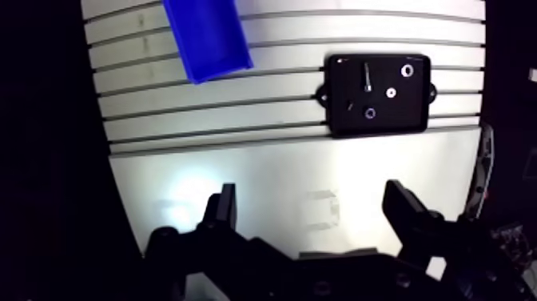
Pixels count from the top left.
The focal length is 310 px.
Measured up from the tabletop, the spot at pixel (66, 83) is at 0.035 meters.
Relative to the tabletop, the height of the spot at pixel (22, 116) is 0.058 meters.
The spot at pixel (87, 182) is 0.053 meters above the tabletop.
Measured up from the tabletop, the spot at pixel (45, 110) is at 0.057 meters.
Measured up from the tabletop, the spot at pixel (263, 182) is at 0.000 meters.
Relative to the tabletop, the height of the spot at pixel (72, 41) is 0.018 meters.
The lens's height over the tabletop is 0.536 meters.
